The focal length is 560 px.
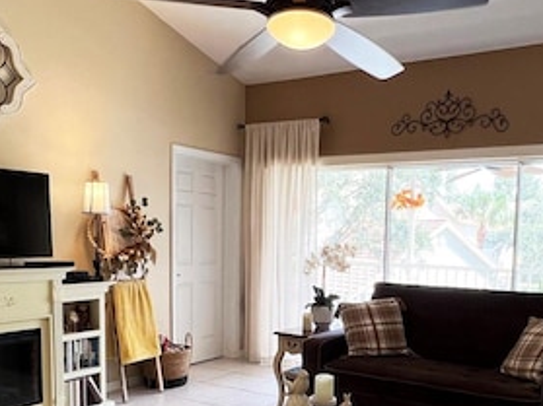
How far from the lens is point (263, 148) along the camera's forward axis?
584cm

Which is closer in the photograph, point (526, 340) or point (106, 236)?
point (526, 340)

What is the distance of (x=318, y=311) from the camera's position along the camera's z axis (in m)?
4.09

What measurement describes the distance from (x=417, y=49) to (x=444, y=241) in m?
1.64

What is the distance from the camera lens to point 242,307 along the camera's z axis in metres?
5.95

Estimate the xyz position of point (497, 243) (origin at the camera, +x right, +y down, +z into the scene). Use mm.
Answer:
(1932, 355, 4580)

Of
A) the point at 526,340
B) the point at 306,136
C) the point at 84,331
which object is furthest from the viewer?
the point at 306,136

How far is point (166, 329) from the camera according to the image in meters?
5.15

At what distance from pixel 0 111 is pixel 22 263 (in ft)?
3.31

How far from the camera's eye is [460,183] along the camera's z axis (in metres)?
4.85

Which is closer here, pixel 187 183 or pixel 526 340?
pixel 526 340

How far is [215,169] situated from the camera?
6.02 meters

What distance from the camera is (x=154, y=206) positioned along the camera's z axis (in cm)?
511

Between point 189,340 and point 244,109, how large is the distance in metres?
2.46

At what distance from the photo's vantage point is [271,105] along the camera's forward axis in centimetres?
595

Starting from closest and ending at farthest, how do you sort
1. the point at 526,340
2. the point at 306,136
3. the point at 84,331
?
the point at 526,340 < the point at 84,331 < the point at 306,136

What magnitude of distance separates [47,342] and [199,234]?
215 cm

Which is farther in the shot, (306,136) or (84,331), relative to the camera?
(306,136)

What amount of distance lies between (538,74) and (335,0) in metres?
2.67

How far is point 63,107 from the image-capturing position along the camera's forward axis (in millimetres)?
4484

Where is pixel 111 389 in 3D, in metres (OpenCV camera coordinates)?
(-1.30, 1.57, 4.64)

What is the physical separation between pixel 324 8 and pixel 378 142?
9.48 feet

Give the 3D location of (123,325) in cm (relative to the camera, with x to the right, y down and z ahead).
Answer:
(-116, 100, 454)
